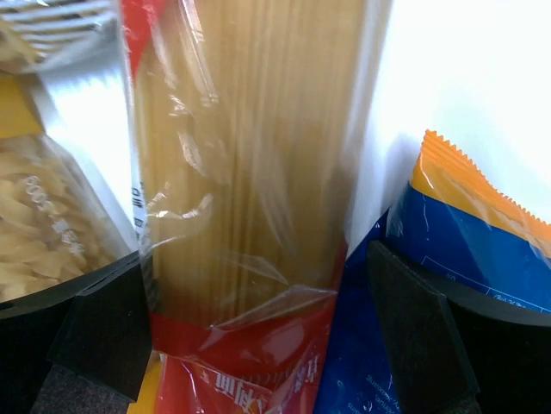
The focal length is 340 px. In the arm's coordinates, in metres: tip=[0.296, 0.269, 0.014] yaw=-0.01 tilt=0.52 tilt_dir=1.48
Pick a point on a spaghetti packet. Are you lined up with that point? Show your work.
Spaghetti packet: pixel (250, 172)
Going straight down, the gripper lands at: (269, 248)
Error right in the picture ≈ -0.004 m
Error up in the picture ≈ 0.046 m
Picture right, in the arm's axes = (cos(yaw), sin(yaw)) = (cos(-0.01), sin(-0.01)) = (1.000, -0.010)
Picture up, in the arm's axes = (-sin(yaw), cos(yaw)) = (0.010, 1.000)
Move = error right · picture right + error up · picture up = -0.004 · (1.000, -0.010) + 0.046 · (0.010, 1.000) = (-0.004, 0.046) m
New position = tip + move = (0.296, 0.269) + (-0.004, 0.046) = (0.292, 0.315) m
Length of the move = √((-0.004)² + 0.046²) = 0.046 m
Lined up (within 0.02 m)? 0.046 ≥ 0.02, so no
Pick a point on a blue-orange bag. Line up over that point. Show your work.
Blue-orange bag: pixel (483, 251)
Going straight down, the gripper lands at: (269, 248)
Error right in the picture ≈ 0.069 m
Error up in the picture ≈ 0.019 m
Picture right, in the arm's axes = (cos(yaw), sin(yaw)) = (cos(-0.01), sin(-0.01)) = (1.000, -0.010)
Picture up, in the arm's axes = (-sin(yaw), cos(yaw)) = (0.010, 1.000)
Move = error right · picture right + error up · picture up = 0.069 · (1.000, -0.010) + 0.019 · (0.010, 1.000) = (0.069, 0.018) m
New position = tip + move = (0.296, 0.269) + (0.069, 0.018) = (0.365, 0.287) m
Length of the move = √(0.069² + 0.018²) = 0.071 m
Lined up before moving (within 0.02 m)? 0.071 ≥ 0.02, so no
